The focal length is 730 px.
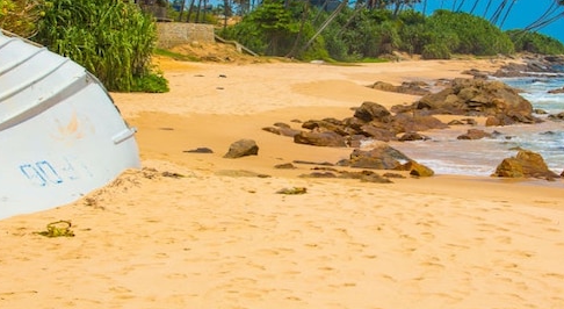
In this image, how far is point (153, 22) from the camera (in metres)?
21.6

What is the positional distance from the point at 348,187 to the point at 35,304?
4.92 m

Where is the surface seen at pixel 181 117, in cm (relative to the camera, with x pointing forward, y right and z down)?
(1626, -224, -83)

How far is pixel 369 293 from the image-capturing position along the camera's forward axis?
15.5 ft

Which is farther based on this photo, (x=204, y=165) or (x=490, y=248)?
(x=204, y=165)

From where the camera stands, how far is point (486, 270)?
5.26 meters

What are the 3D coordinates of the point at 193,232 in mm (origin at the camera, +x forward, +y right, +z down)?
(6127, -737, 646)

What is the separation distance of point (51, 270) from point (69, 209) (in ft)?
5.86

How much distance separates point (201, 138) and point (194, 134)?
559mm

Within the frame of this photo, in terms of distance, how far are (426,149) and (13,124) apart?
31.8ft

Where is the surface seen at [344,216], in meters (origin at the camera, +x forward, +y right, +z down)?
(6.86, 0.59, 0.58)

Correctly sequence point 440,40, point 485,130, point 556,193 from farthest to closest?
point 440,40 → point 485,130 → point 556,193

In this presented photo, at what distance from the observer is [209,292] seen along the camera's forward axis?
15.2ft

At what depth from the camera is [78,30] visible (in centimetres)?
1927

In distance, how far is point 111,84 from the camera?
780 inches

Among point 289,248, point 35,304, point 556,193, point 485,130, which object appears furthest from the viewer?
point 485,130

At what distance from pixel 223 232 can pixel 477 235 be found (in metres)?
2.17

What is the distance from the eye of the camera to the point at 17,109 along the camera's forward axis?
6.73m

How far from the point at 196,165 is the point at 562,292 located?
633 centimetres

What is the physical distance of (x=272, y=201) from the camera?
24.4ft

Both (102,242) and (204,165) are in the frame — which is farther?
(204,165)

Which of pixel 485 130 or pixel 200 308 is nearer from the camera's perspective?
pixel 200 308

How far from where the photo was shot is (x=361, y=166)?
38.3 ft
